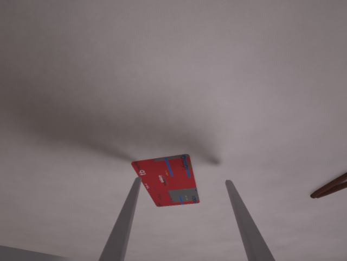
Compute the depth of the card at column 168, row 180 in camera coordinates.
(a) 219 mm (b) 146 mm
b
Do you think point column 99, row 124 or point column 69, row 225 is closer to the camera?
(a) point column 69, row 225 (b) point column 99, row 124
b
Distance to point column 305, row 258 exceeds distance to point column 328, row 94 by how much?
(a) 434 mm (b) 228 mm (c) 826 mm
b
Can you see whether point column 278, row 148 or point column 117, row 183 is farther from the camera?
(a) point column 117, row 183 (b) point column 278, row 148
a
